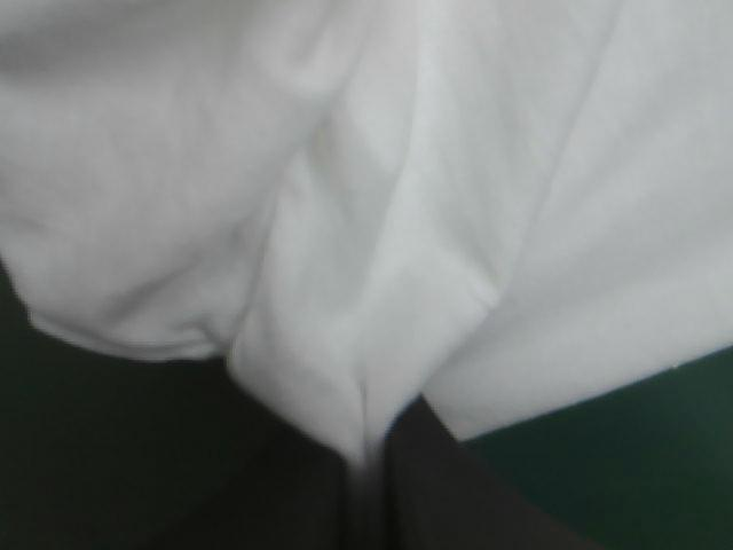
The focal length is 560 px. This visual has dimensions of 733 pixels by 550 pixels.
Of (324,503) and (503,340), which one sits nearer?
(324,503)

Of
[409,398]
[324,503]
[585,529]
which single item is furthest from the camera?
[585,529]

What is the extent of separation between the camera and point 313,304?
0.10 meters

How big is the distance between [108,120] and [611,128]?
0.308ft

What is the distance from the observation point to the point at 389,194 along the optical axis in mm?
105

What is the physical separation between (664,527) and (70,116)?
0.16m

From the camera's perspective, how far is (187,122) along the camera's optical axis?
0.10 metres

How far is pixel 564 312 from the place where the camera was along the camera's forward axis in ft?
0.40

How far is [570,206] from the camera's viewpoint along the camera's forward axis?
0.11m

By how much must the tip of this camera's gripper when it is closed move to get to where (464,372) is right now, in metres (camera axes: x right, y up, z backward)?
(0.021, 0.004, -0.002)

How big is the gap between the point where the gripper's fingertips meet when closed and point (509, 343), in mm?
32

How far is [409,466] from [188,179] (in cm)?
6.2

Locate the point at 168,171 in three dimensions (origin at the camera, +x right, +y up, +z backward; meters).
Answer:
(-0.035, 0.014, -0.103)

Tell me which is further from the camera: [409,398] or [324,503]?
[409,398]

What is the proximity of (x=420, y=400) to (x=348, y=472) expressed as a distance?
1.8 cm

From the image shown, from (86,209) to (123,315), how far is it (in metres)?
0.02

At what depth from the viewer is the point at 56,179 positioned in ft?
0.34

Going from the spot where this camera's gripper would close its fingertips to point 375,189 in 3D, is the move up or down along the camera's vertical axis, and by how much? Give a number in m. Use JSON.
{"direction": "up", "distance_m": 0.042}

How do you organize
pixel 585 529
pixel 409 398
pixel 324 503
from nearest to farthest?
1. pixel 324 503
2. pixel 409 398
3. pixel 585 529

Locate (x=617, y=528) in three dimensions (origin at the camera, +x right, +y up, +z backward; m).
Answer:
(0.060, -0.067, -0.135)

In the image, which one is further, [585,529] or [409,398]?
[585,529]

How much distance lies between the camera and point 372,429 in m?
0.09

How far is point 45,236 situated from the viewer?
105 millimetres

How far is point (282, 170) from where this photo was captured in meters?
0.10

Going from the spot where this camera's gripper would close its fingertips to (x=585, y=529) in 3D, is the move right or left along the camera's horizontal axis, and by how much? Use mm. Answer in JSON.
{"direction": "right", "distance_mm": 51}

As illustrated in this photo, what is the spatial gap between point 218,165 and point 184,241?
1.6cm

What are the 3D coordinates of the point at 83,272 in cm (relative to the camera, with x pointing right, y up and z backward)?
(-5.2, -0.5, -10.6)
